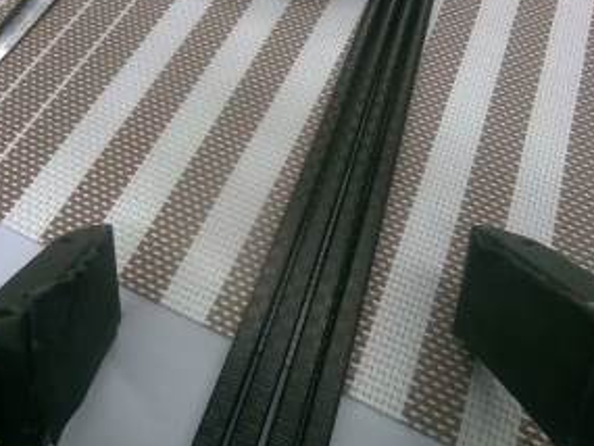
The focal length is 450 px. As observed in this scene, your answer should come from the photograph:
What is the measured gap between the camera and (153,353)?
3.74 inches

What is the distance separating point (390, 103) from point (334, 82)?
0.057ft

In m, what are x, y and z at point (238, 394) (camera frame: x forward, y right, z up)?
(0.091, -0.012, -0.035)

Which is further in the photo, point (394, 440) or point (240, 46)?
point (240, 46)

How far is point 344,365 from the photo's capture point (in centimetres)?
9.6

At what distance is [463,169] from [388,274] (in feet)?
0.12

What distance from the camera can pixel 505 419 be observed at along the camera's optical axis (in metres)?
0.10

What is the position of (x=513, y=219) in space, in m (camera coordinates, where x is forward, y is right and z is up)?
(0.121, 0.054, 0.001)

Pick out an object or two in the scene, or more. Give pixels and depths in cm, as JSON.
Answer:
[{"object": "striped placemat", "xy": [524, 146], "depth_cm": 13.2}]

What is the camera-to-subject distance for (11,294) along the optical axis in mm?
58

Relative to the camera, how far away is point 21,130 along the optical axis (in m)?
0.12

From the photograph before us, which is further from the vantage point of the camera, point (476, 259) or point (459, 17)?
point (459, 17)

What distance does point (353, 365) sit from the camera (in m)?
0.10

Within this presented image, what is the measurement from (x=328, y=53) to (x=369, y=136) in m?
0.03

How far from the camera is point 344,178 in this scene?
0.388 ft

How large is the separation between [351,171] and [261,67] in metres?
0.04

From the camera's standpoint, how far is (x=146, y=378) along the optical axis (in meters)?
0.09

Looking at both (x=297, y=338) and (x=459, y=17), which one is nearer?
(x=297, y=338)
